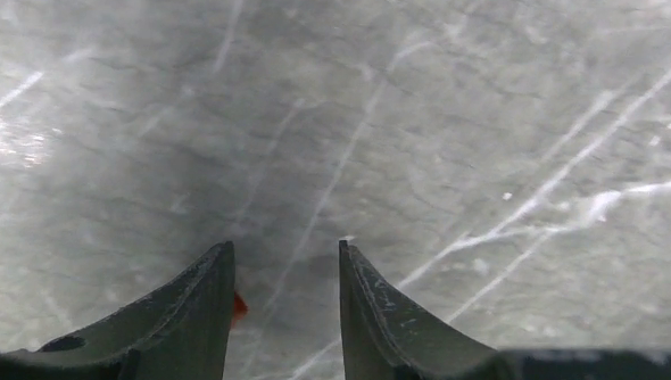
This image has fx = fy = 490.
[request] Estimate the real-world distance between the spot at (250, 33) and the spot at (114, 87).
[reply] 38 mm
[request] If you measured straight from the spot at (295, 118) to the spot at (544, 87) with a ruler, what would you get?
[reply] 87 mm
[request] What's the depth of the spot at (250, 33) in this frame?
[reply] 129 mm
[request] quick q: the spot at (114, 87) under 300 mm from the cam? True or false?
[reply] true
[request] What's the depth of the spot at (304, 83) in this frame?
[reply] 139 mm
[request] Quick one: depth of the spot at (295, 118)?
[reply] 142 mm
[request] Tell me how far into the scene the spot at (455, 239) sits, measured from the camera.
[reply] 181 mm
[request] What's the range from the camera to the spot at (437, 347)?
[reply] 74 mm
